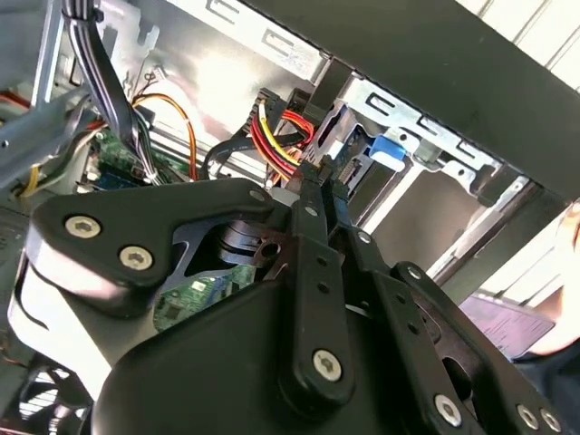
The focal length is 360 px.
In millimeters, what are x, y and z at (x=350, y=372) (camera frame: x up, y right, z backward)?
(-29, 11, -65)

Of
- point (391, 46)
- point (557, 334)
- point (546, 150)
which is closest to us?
point (391, 46)

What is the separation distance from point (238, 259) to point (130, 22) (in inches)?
7.62

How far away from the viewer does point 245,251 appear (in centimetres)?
11.2

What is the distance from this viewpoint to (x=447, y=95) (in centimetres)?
13.8

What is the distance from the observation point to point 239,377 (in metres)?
0.063

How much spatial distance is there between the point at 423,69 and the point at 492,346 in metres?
0.097

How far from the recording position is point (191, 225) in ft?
0.294

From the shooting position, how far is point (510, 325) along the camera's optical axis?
45.4 centimetres

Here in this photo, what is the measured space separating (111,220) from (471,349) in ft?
0.310

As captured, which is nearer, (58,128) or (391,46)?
(391,46)

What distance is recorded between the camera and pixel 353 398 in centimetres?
6.8

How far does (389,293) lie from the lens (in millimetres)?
93

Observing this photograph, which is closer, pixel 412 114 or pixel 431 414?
pixel 431 414

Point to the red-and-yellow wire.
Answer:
[273, 141]

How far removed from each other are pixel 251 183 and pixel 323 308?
5.4cm

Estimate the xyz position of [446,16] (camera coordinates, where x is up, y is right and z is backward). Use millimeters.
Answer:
(69, 55, -124)

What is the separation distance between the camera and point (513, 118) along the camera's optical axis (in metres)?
0.143
